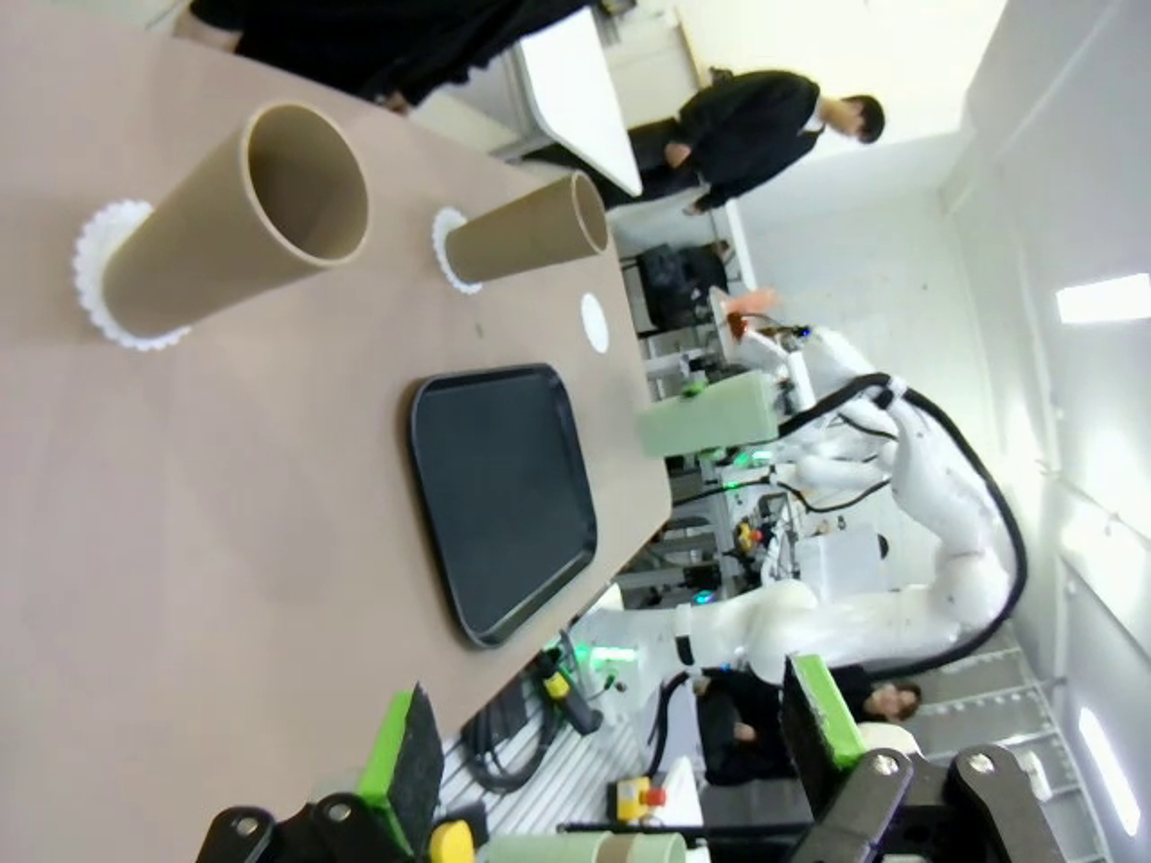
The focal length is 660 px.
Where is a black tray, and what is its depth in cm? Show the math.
Position in the image: (497, 459)
Endpoints: (477, 372), (532, 612)
Span in pixels = √((532 - 477)² + (612 - 372)²) = 246 px
Actual span ≈ 25.9 cm
Distance from the camera = focal length · actual span / span in pixels = 660 · 25.9 / 246 = 69.5 cm
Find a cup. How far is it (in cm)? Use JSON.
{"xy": [270, 238], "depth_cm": 24.8}
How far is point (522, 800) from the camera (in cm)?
84.7
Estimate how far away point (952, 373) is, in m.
4.273
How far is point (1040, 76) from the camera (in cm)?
234.1
